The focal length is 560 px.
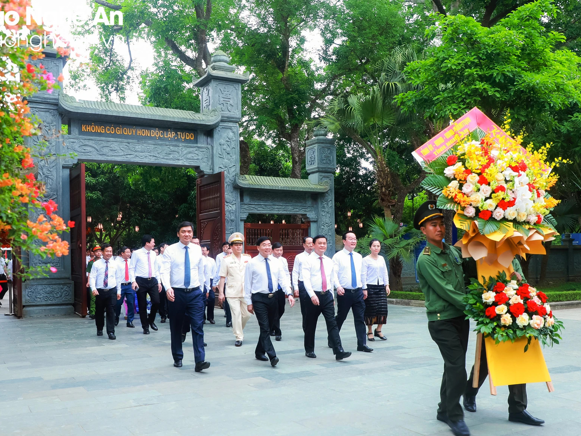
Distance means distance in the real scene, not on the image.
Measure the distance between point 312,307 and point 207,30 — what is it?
545 inches

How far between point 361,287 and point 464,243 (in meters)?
3.65

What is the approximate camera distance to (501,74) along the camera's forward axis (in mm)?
11251

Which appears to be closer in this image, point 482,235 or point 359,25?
point 482,235

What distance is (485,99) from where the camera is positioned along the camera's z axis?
12.0 m

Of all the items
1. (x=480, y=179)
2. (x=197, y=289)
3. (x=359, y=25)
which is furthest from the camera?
(x=359, y=25)

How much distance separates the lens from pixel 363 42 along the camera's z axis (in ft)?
57.2

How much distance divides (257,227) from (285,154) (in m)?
10.1

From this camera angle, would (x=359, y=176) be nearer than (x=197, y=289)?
No

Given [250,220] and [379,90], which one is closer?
[379,90]

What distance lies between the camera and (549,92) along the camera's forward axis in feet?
38.3

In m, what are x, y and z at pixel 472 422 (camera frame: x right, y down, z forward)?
(1.45, 1.64, 4.45)

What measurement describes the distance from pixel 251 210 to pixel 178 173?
5.25 meters

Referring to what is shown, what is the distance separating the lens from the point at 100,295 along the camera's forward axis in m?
9.65

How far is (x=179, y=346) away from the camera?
6.99 m

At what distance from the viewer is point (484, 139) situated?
14.3 feet

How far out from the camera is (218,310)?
13704 millimetres

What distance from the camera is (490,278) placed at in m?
4.36

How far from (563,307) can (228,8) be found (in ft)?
45.1

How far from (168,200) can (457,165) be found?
67.1ft

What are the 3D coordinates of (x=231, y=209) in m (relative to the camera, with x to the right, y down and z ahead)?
(-1.45, -0.22, 13.83)

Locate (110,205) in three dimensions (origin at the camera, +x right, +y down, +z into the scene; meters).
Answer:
(-7.89, -0.57, 24.89)

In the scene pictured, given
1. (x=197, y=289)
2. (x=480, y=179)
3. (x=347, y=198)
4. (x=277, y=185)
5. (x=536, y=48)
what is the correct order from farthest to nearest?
(x=347, y=198)
(x=277, y=185)
(x=536, y=48)
(x=197, y=289)
(x=480, y=179)
